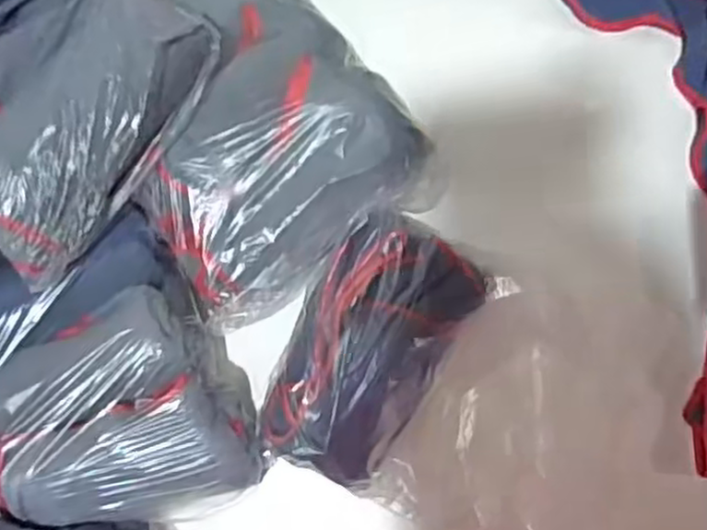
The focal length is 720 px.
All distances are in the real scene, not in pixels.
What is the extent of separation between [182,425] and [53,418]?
84mm

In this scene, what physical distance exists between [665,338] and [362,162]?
0.235 m

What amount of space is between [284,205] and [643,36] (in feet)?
0.903

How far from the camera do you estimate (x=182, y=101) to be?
1.493 feet

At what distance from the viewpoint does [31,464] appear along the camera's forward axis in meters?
0.435

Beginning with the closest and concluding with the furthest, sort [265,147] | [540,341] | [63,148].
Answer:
[63,148] → [265,147] → [540,341]

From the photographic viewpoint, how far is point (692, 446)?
503mm

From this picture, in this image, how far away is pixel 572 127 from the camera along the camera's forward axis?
0.519m

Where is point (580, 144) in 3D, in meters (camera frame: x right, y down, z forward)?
(0.149, -0.077, 0.520)

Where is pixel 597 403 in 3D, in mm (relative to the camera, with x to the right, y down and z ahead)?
(162, 95, 497)

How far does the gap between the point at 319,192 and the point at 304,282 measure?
0.060m

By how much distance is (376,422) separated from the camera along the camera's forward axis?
462 mm

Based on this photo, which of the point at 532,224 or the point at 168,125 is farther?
the point at 532,224

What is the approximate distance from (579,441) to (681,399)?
0.073 m

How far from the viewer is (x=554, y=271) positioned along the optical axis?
0.511 meters

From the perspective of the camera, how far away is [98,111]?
1.378 ft

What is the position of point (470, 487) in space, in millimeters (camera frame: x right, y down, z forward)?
(81, 155, 495)

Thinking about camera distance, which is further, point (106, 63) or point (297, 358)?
point (297, 358)

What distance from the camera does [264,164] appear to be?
463mm

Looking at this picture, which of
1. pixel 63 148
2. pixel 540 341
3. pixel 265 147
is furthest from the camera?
pixel 540 341

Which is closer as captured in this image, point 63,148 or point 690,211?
point 63,148

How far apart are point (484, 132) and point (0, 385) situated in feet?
1.222

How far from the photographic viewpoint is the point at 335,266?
18.46 inches
